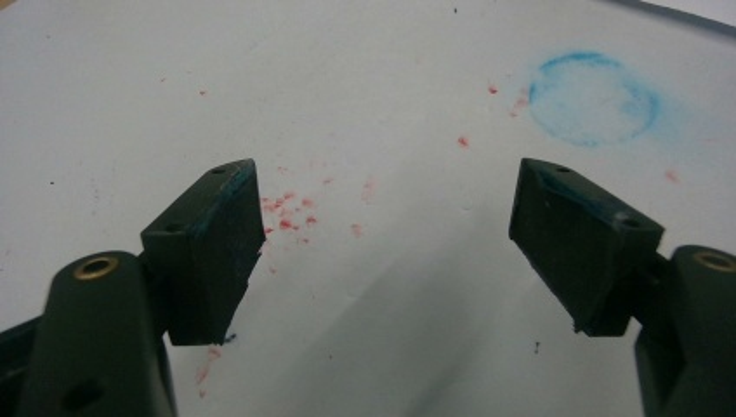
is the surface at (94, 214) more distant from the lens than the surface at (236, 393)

Yes.

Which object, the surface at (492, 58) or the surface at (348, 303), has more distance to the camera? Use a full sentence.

Between the surface at (492, 58) and the surface at (348, 303), the greater distance from the camera belongs to the surface at (492, 58).

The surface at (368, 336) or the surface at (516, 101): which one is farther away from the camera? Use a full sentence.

In terms of distance to the camera, between the surface at (368, 336) and the surface at (516, 101) the larger belongs to the surface at (516, 101).

